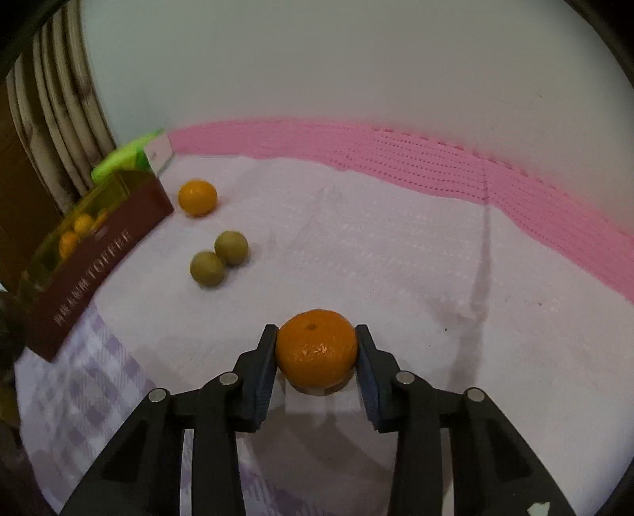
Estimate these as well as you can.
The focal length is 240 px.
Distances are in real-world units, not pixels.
How far do you reckon point 508,259 is from point 278,385? Reply in plain English.

I get 17.5 centimetres.

Find the depth of point 385,76. Reply in plain English.

It's about 24.4 centimetres away.

For this photo, is point 325,194 or point 486,343 closer to the camera? Reply in plain English.

Going with point 486,343.

What depth would a depth sensor at the camera report for point 344,400? Reply in plain English.

Its depth is about 10.4 centimetres.

Depth comparison between point 508,259 and point 278,385: which is farther? Reply in plain English.

That's point 508,259.

How far is point 172,284 from where the picture was taken? Reply in plain English.

Roughly 15.8 centimetres.

Point 486,343 to point 385,76, how far? Reply in plain English.

It's about 33.8 centimetres.

What's the 3D distance point 172,284 to point 325,194? Reply in plain English.

approx 14.7 centimetres

